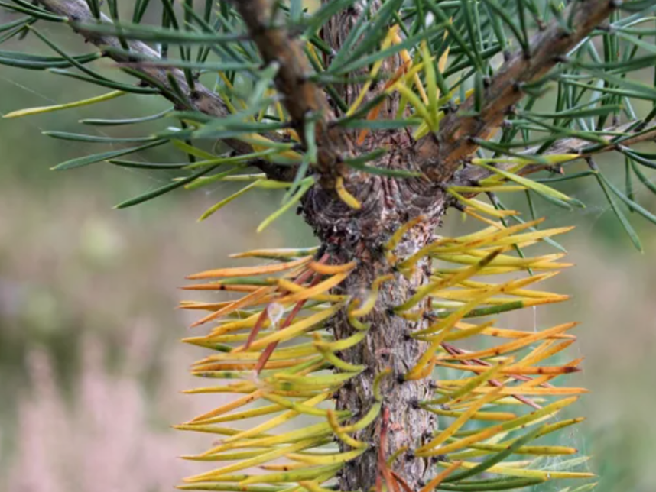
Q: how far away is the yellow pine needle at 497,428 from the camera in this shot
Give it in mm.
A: about 321 mm
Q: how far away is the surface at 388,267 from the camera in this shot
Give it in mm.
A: about 328 mm
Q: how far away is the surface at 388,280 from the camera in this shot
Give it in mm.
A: about 328 mm
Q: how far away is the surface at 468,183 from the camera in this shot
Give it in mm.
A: about 341 mm
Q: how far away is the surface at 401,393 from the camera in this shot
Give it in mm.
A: about 335 mm
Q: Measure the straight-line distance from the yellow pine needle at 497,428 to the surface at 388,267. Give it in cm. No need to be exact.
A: about 5 cm
